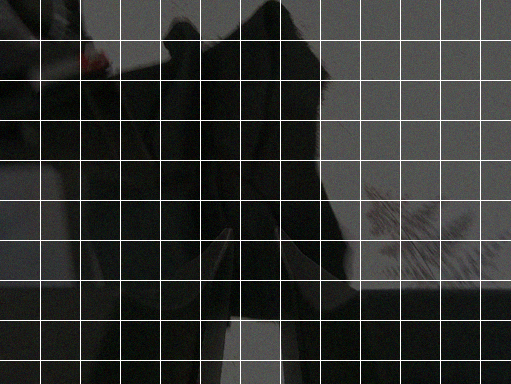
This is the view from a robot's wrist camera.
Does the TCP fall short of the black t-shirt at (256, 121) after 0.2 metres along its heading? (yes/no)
no
